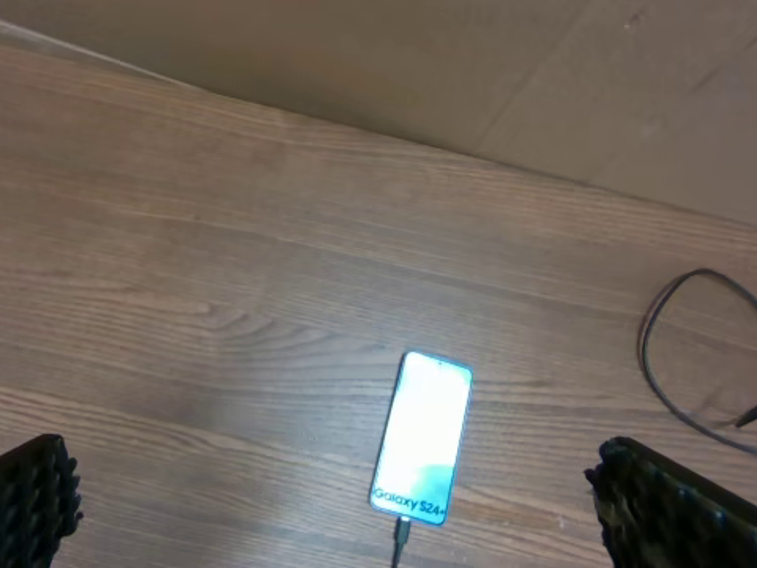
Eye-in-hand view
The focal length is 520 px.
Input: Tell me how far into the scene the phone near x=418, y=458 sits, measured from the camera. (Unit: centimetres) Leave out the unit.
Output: 50.2
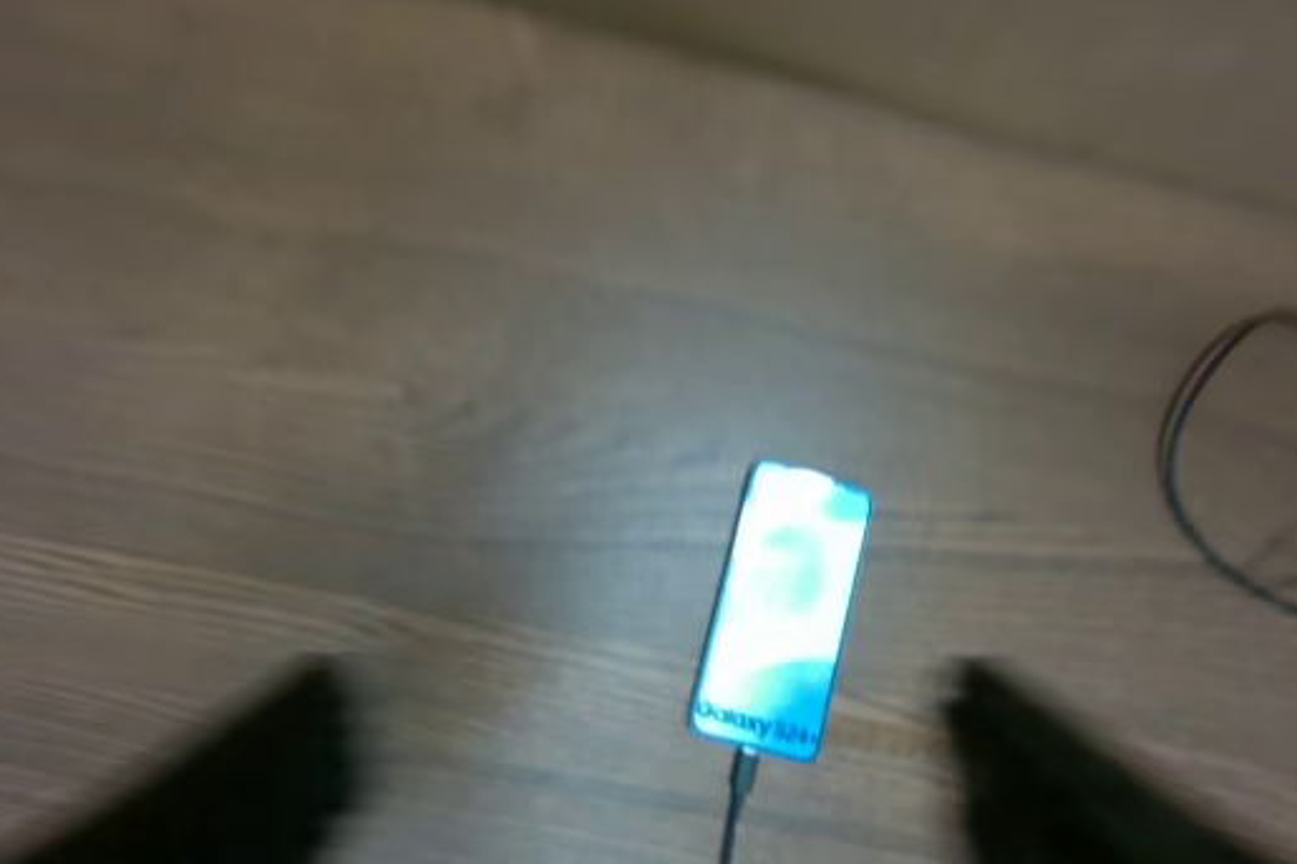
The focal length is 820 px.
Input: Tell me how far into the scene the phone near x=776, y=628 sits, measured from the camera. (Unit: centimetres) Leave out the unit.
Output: 46.7
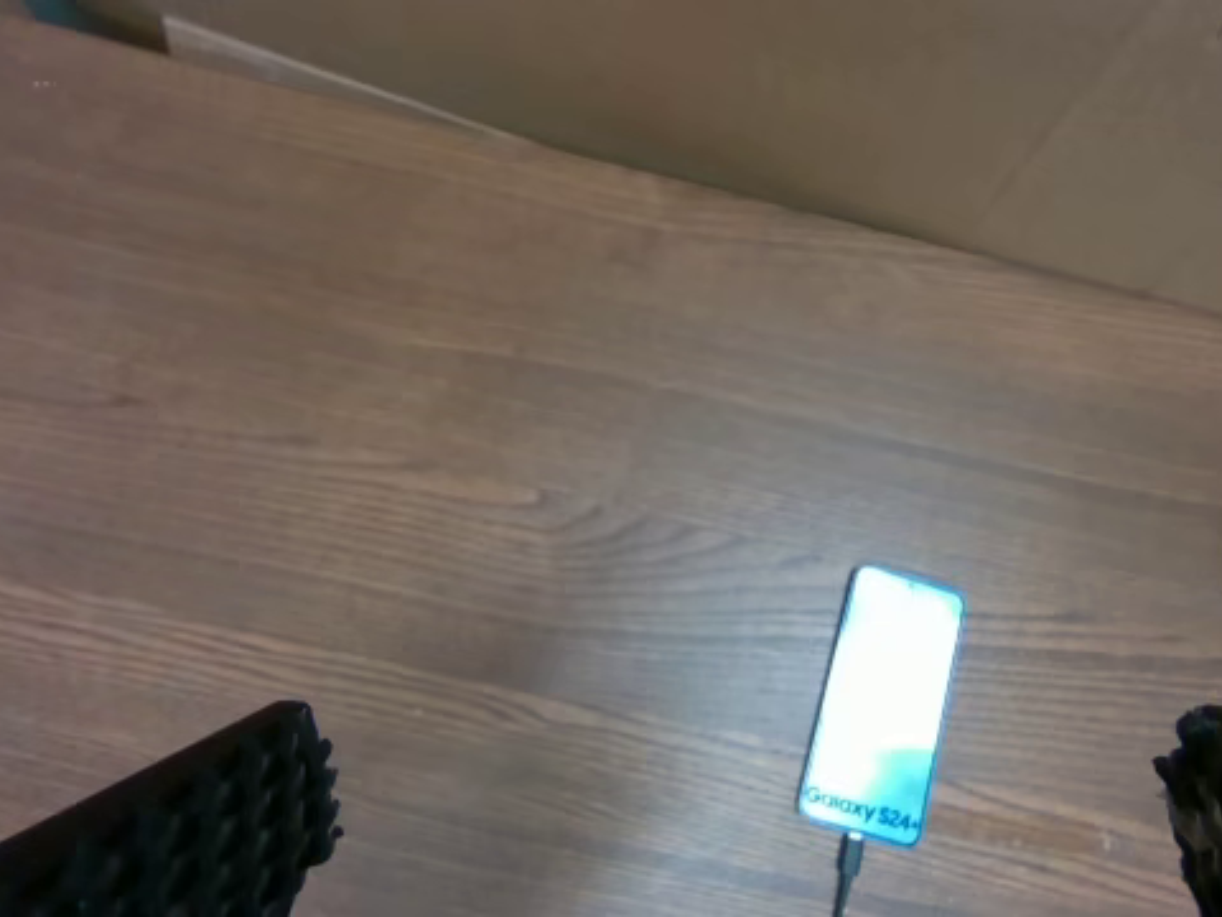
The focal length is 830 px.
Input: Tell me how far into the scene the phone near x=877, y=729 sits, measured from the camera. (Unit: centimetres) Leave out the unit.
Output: 50.4
